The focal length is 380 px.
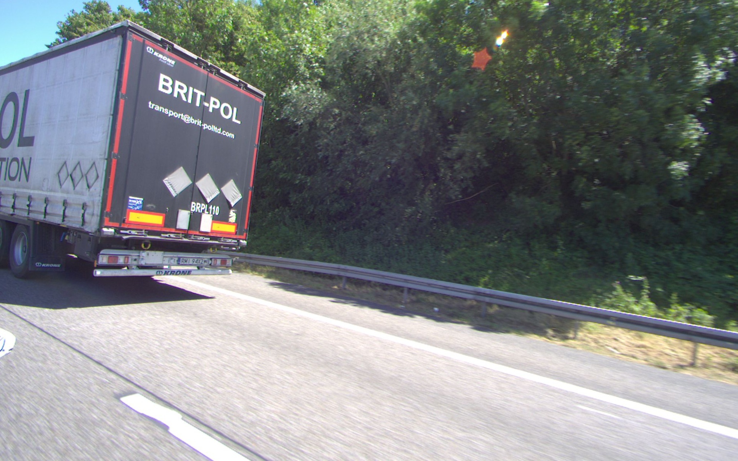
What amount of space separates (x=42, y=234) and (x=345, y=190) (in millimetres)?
10792

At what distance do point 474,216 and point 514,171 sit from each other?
246cm

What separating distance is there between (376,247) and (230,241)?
28.7 feet

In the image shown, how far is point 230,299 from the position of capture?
759 cm

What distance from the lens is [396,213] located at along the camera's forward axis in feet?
47.6

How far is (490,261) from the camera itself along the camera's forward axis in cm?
1205

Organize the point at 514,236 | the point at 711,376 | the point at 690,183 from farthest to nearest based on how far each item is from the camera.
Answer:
the point at 514,236 > the point at 690,183 > the point at 711,376

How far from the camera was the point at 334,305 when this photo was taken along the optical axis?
8.47 m

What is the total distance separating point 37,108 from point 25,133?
1.71ft

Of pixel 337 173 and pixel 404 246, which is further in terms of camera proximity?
pixel 337 173

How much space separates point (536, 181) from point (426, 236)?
177 inches

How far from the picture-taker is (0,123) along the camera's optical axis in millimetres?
7348

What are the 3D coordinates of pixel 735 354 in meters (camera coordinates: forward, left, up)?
(7.84, -7.55, -2.27)

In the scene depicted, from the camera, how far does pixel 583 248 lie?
12.6m

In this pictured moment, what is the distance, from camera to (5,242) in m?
7.40

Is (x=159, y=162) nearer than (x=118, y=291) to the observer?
Yes

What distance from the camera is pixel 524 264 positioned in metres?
11.8

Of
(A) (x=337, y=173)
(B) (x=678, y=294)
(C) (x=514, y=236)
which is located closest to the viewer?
(B) (x=678, y=294)

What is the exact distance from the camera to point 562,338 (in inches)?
327

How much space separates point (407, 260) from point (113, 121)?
30.4 feet

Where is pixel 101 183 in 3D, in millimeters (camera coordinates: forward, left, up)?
(5279, 3742, 766)

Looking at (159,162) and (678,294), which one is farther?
(678,294)

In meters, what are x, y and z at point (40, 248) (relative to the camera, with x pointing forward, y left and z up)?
(6.42, 5.58, -0.12)
